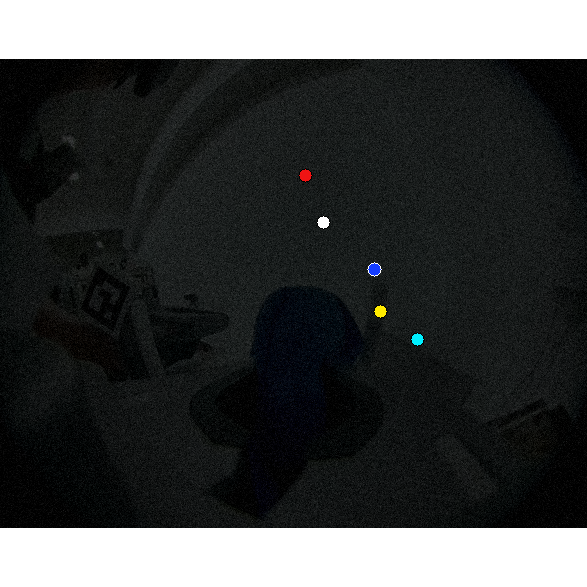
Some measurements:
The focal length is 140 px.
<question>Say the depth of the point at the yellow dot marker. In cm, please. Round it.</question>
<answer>33 cm</answer>
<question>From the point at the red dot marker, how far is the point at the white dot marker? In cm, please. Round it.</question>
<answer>16 cm</answer>
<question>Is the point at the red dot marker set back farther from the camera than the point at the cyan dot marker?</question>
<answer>Yes</answer>
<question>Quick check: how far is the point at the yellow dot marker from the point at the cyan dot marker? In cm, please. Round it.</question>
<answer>13 cm</answer>
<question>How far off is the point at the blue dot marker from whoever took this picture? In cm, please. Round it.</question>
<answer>32 cm</answer>
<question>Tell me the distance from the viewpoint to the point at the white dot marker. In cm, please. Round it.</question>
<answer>35 cm</answer>
